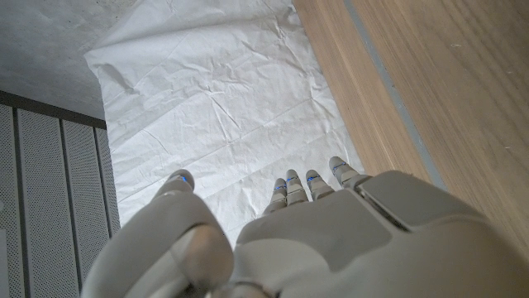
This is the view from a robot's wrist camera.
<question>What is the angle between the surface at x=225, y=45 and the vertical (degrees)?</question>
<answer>about 7 deg</answer>
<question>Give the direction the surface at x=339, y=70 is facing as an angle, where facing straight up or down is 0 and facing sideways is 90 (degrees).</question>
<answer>about 0 deg</answer>
